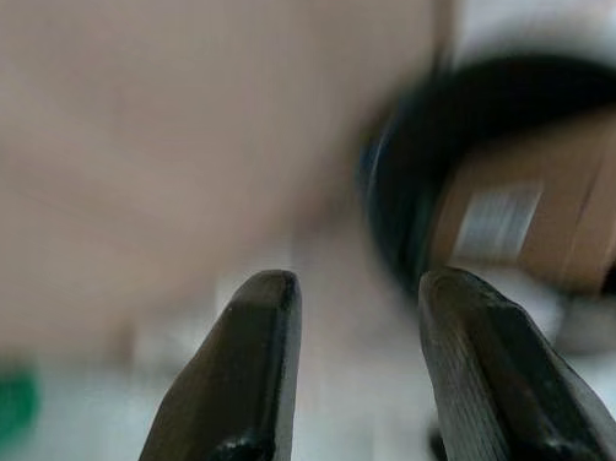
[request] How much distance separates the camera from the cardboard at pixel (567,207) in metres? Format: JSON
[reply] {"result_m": 0.409}
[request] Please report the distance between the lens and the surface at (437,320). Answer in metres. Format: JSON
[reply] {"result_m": 0.084}
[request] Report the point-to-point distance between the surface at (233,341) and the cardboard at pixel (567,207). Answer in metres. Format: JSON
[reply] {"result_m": 0.410}
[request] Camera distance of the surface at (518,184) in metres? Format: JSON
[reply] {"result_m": 0.482}
